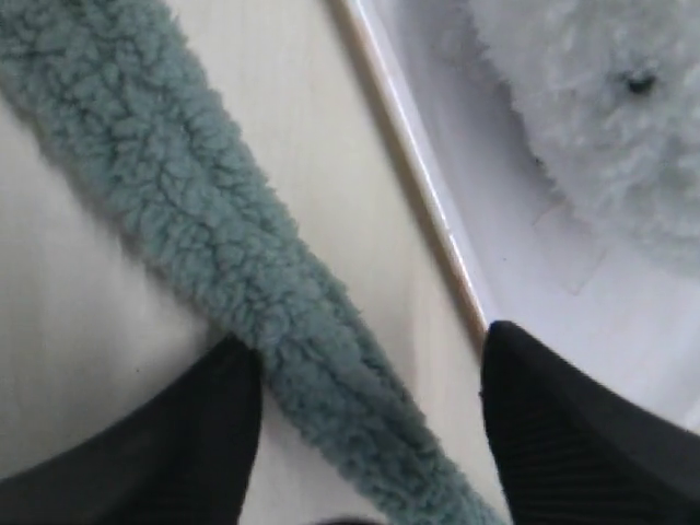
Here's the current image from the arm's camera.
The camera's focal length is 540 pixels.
depth excess of pixel (x=466, y=47) over the scarf located at (x=208, y=208) - 4 cm.
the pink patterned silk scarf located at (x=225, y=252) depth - No pink patterned silk scarf in this image.
estimated 3D distance, pixel (x=187, y=114) to pixel (x=53, y=18) - 3 cm.
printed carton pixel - Printed carton not found.
